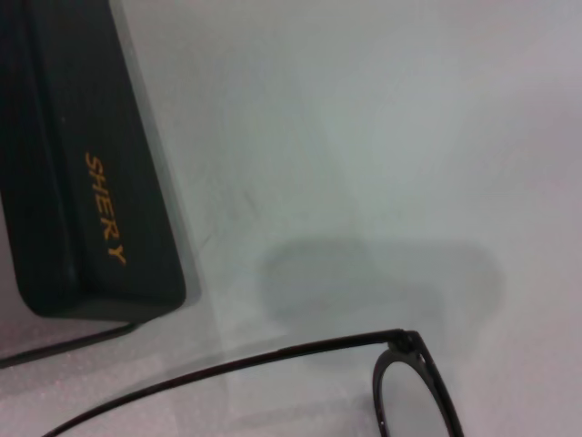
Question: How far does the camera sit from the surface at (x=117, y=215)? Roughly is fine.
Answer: 0.15 meters

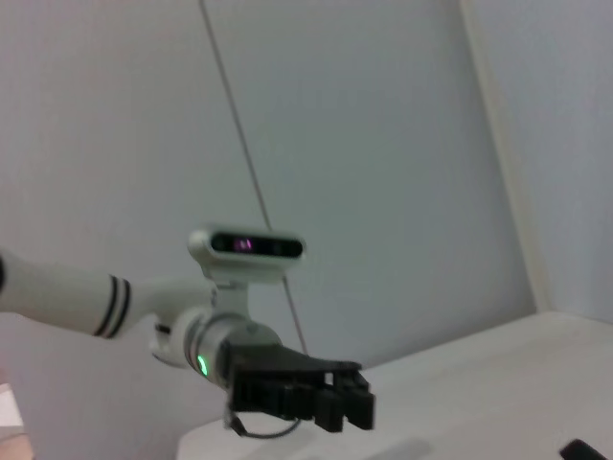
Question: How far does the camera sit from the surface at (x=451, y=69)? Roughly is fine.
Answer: 0.87 meters

